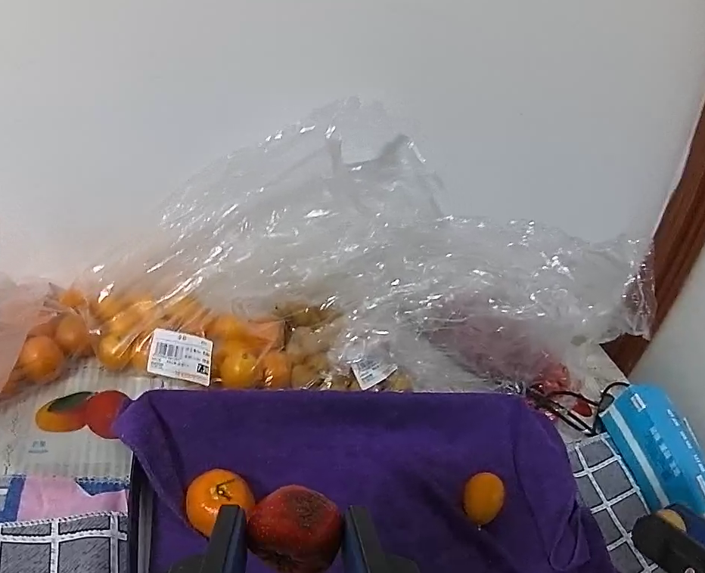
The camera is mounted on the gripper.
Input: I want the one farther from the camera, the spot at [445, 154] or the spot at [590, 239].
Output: The spot at [590, 239].
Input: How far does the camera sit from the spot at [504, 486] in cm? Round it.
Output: 31 cm.
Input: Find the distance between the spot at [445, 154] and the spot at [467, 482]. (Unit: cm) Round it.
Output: 30 cm.
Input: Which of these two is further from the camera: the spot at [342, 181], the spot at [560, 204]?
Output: The spot at [560, 204].
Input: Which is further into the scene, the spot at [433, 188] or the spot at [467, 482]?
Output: The spot at [433, 188].
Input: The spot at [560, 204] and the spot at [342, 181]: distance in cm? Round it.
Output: 31 cm.
